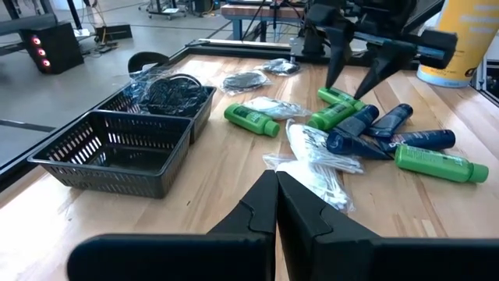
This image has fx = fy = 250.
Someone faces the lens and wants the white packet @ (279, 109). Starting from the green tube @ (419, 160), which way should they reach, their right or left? Right.
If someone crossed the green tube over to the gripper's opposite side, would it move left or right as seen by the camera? Left.
